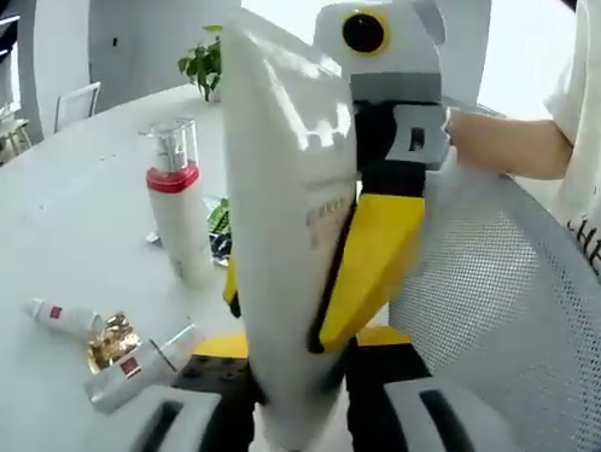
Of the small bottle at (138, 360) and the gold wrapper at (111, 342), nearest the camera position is the small bottle.
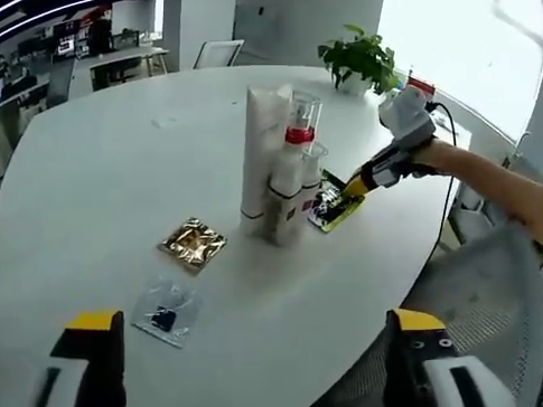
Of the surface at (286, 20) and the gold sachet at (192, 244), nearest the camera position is the gold sachet at (192, 244).
